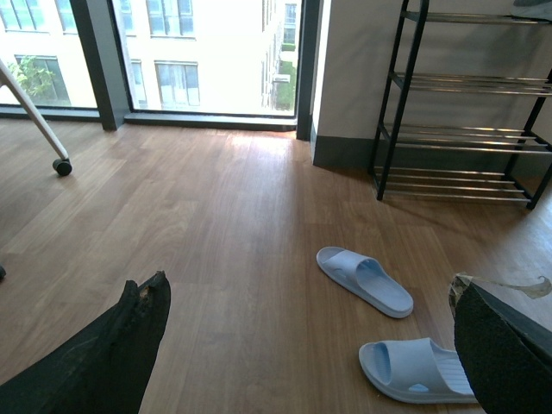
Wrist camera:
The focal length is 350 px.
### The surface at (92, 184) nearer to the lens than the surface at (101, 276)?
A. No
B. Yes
A.

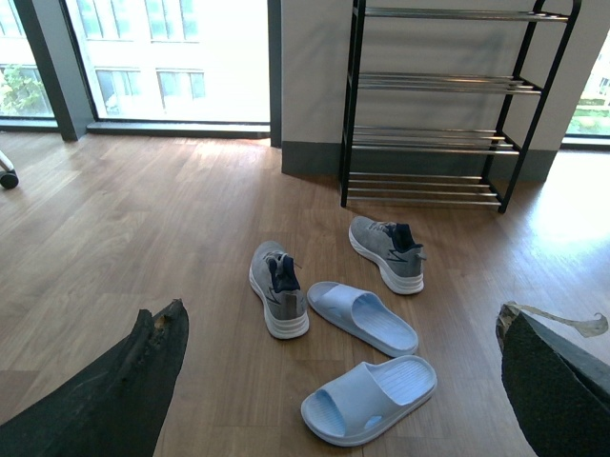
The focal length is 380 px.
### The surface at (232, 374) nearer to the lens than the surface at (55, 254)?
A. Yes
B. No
A.

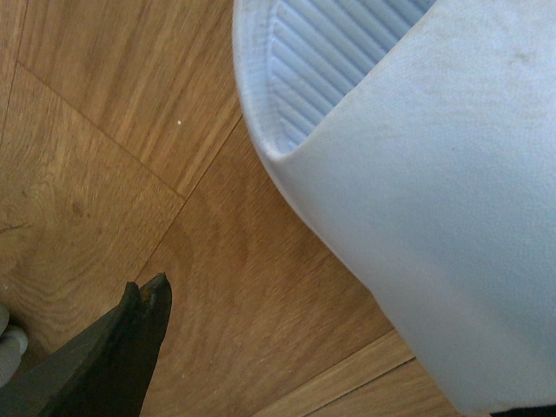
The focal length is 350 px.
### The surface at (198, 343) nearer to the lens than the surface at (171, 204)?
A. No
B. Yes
A.

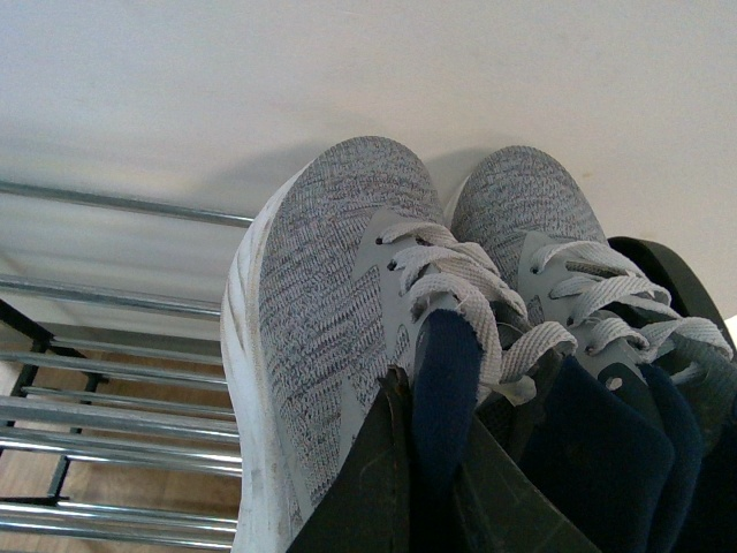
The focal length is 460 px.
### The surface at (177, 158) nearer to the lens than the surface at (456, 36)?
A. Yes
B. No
B.

